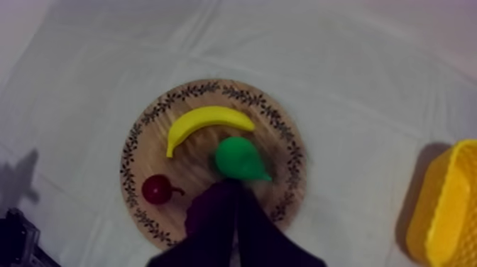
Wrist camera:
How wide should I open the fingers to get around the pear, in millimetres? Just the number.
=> 65
